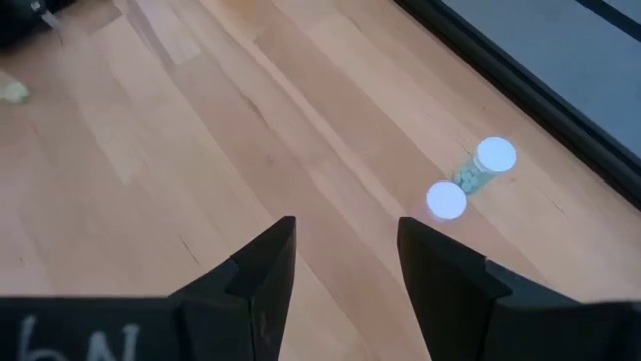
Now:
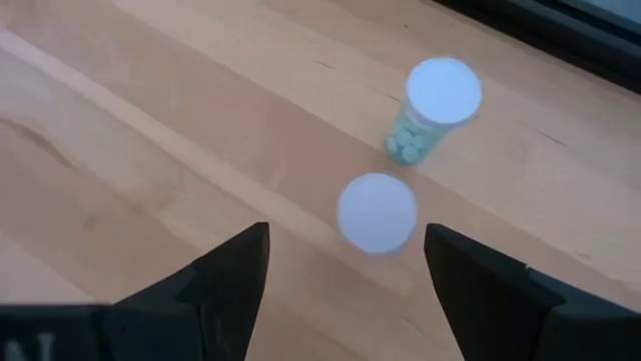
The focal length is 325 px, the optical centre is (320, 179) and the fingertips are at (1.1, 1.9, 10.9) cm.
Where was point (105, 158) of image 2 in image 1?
[288, 129]
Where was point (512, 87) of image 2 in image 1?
[543, 169]
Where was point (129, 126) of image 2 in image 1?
[306, 116]
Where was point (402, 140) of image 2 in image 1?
[464, 177]
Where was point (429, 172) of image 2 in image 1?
[474, 201]
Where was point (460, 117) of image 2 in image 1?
[500, 170]
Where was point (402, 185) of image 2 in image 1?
[464, 195]
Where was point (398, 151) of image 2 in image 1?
[459, 183]
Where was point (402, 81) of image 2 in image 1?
[475, 143]
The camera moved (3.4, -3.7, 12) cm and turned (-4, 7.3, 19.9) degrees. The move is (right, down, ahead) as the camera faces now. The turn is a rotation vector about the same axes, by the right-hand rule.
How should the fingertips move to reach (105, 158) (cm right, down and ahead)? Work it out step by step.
Same point in image 1: (288, 129)
Lens distortion: small
With the camera's turn undone = (288, 129) rotated by (4, -7.3, -19.9) degrees = (226, 126)
Parallax in x = 226 - 105 = 121 px
Pixels from centre = 226 - 320 = -94 px
Depth = (focal length * move right - pixels from centre * move ahead) / parallax = (325 * 3.4 - (-94) * 12) / 121 = (1105 - (-1128)) / 121 = 2233 / 121 = 18.5 cm
Right of the camera = (x - centre x) * depth / focal length = (105 - 320) * 18.5 / 325 = -12.2 cm
Down from the camera = (y - centre y) * depth / focal length = (158 - 179) * 18.5 / 325 = -1.2 cm
From the fingertips = (right, down, depth) - fingertips = (-12.2, -1.2, 18.5) - (1.1, 1.9, 10.9) = (-13.3, -3.1, 7.6) cm
Is that point where the fingertips would close? no
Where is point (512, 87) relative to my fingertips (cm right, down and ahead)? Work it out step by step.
Same point in image 1: (543, 169)
Lens distortion: small
With the camera's turn undone = (543, 169) rotated by (4, -7.3, -19.9) degrees = (471, 84)
Parallax in x = 471 - 512 = -41 px
Pixels from centre = 471 - 320 = 151 px
Depth = (focal length * move right - pixels from centre * move ahead) / parallax = (325 * 3.4 - 151 * 12) / (-41) = (1105 - 1812) / (-41) = -707 / (-41) = 17.2 cm
Right of the camera = (x - centre x) * depth / focal length = (512 - 320) * 17.2 / 325 = 10.2 cm
Down from the camera = (y - centre y) * depth / focal length = (87 - 179) * 17.2 / 325 = -4.9 cm
From the fingertips = (right, down, depth) - fingertips = (10.2, -4.9, 17.2) - (1.1, 1.9, 10.9) = (9.1, -6.8, 6.3) cm
Is that point where the fingertips would close? no
